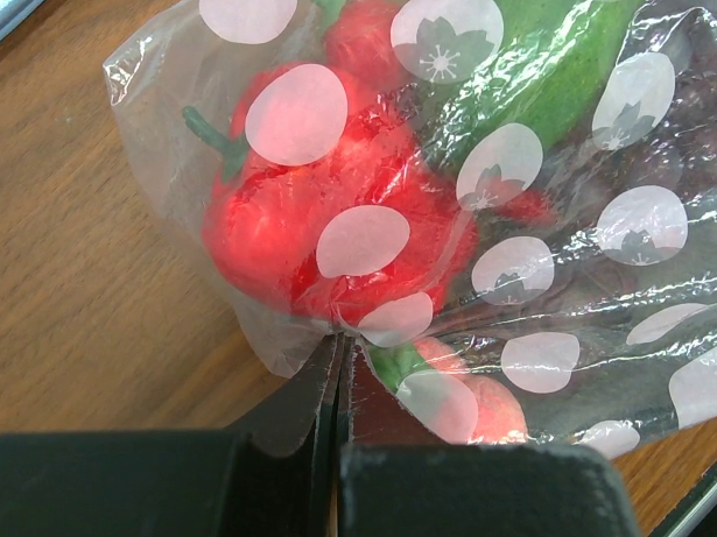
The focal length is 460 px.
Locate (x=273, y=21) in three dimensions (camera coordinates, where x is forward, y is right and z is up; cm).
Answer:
(12.5, -2.4, 6.8)

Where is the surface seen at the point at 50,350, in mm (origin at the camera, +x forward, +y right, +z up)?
(173, -116, -31)

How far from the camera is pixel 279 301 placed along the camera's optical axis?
0.423 feet

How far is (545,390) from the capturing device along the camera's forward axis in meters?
0.146

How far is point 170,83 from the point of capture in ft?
0.418

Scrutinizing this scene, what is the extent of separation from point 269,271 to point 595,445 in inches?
4.45

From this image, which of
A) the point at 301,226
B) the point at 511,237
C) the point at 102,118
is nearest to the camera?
the point at 301,226

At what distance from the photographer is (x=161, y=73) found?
5.07 inches

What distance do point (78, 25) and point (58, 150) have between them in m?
0.045

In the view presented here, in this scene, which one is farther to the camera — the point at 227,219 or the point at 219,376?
the point at 219,376

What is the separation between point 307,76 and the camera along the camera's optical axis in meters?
0.116

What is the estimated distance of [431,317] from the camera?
0.145m

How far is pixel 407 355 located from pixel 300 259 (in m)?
0.050

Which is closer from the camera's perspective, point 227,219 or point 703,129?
point 227,219

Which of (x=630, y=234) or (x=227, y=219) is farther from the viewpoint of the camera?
(x=630, y=234)

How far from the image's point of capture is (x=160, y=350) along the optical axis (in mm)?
180

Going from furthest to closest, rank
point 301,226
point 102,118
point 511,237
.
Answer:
point 102,118 > point 511,237 > point 301,226

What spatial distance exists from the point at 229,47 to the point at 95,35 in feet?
0.246

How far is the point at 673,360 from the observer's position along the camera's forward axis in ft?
0.485

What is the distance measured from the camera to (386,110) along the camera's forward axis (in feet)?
0.398

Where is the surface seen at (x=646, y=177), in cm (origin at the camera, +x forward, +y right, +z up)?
(14.8, 9.6, 3.0)

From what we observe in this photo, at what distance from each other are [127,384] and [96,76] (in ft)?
0.382

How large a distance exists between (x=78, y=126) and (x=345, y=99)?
0.360 feet
